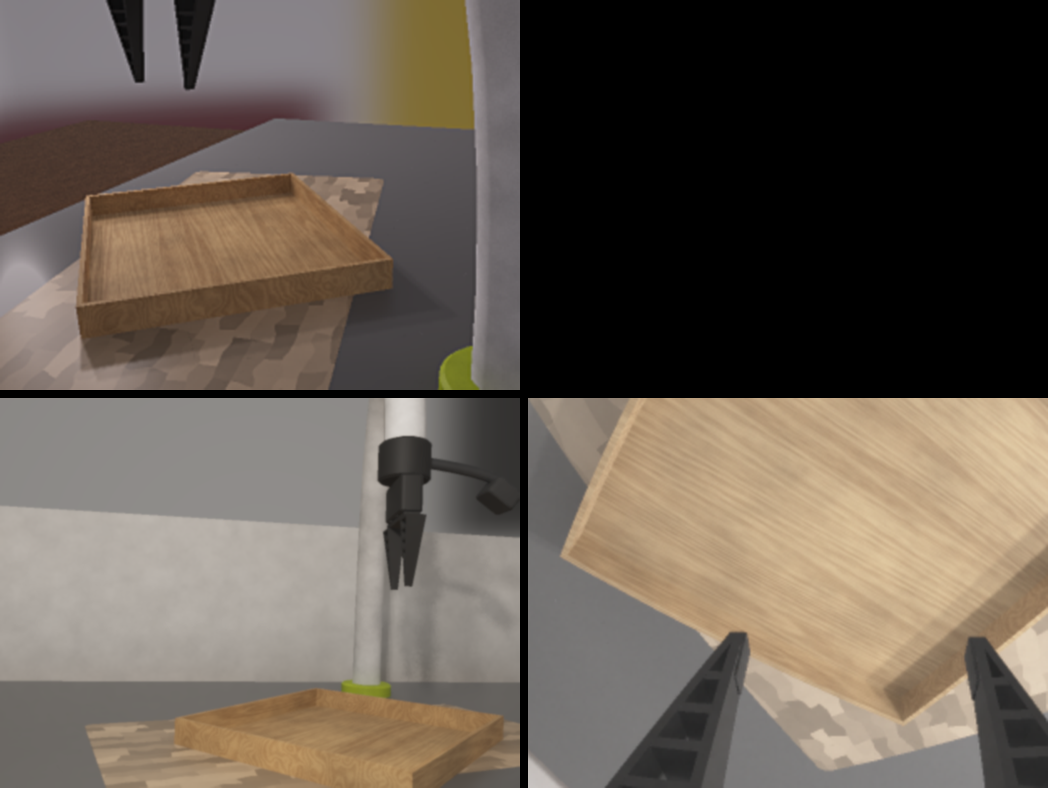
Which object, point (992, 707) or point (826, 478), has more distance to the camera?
Point (826, 478).
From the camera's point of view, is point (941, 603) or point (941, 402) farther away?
Point (941, 603).
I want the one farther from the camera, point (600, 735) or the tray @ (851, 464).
Point (600, 735).
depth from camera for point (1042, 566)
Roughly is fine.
34 centimetres.
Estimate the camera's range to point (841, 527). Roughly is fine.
34 centimetres.
